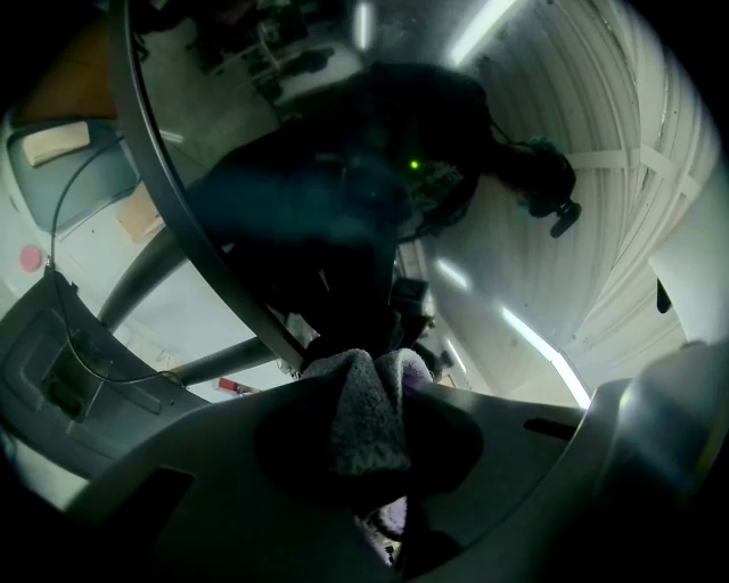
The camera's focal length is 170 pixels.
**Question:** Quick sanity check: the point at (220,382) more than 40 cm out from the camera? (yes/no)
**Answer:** yes

